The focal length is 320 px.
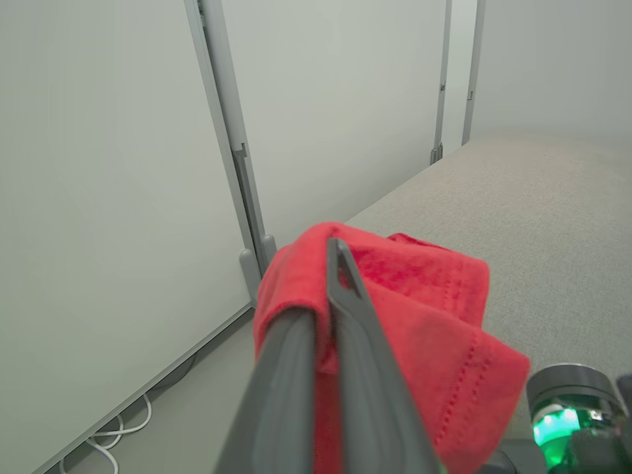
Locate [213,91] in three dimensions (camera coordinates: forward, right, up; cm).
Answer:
(65.9, -21.0, 30.0)

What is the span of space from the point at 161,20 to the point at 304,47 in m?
0.349

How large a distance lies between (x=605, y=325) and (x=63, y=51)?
83.8cm

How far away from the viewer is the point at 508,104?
3.879ft

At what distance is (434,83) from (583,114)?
22.50 inches

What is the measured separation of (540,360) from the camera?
0.366 m

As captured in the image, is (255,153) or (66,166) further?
(255,153)

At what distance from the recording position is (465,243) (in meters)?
0.545

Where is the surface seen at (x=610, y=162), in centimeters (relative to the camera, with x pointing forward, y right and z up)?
(78.8, 78.8, 19.8)

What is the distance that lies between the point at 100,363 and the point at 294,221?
0.564 m

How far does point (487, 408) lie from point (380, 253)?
60 millimetres

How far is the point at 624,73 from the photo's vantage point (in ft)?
2.915

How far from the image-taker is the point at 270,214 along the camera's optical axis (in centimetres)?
88.4

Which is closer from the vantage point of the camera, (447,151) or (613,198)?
(613,198)

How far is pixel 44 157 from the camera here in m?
0.484

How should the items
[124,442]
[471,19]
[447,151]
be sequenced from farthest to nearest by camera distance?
[447,151] → [471,19] → [124,442]

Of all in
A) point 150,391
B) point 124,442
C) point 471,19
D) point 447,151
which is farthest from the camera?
point 447,151

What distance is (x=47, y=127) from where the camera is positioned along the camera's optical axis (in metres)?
0.476

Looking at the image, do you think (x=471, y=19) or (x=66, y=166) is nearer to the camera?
(x=66, y=166)

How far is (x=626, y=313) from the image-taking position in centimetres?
39.3

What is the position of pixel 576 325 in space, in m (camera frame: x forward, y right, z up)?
(0.388, 0.333, -0.114)

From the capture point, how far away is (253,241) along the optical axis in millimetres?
875

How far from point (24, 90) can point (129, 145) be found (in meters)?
0.157
